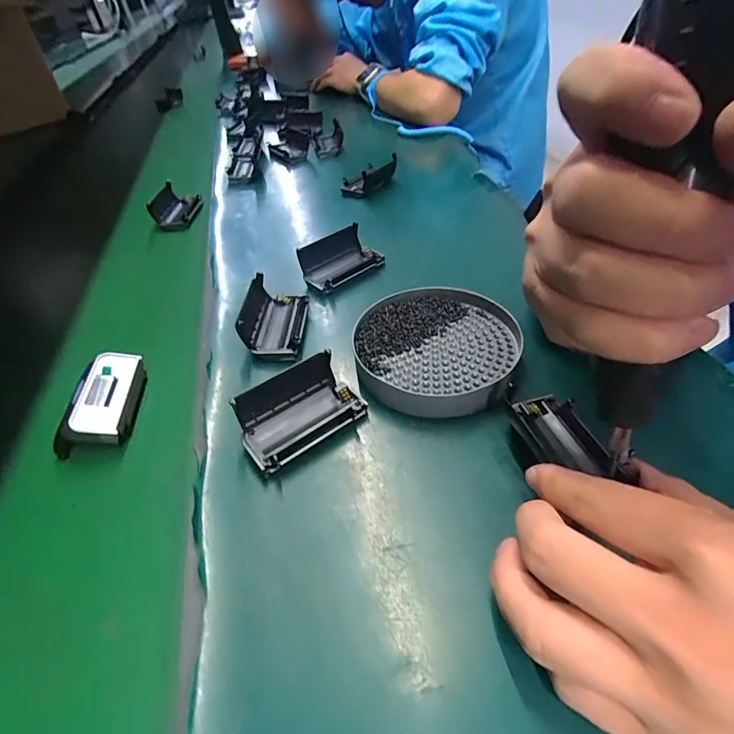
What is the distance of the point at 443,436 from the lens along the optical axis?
26.6cm

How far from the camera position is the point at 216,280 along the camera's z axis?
403mm

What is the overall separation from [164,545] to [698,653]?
0.272 metres

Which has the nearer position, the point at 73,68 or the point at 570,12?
the point at 570,12

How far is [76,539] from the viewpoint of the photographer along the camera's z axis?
0.259 metres

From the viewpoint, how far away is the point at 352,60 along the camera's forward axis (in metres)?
0.920

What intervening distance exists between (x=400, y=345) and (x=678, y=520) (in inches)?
7.65

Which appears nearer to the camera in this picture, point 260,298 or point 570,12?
point 260,298

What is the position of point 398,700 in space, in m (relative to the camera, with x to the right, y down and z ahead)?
(0.013, 0.138, 0.179)

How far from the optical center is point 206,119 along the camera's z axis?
969mm

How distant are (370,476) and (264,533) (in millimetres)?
64

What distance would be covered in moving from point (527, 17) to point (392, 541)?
961mm

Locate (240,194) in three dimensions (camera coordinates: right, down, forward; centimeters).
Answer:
(-16.4, -22.5, 56.6)

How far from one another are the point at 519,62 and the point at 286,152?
0.532 meters

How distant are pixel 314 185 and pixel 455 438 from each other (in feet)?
1.478

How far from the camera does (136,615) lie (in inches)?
10.24

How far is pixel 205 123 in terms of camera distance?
97.8 cm

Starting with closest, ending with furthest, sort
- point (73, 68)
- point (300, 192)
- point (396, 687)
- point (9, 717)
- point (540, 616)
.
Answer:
1. point (540, 616)
2. point (396, 687)
3. point (9, 717)
4. point (300, 192)
5. point (73, 68)

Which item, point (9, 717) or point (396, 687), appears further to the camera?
point (9, 717)

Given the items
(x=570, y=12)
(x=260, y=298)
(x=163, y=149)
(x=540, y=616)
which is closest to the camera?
(x=540, y=616)

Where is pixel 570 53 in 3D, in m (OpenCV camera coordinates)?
(0.429, -0.660, 0.915)

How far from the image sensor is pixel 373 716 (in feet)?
0.575

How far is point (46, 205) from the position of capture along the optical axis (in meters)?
1.037
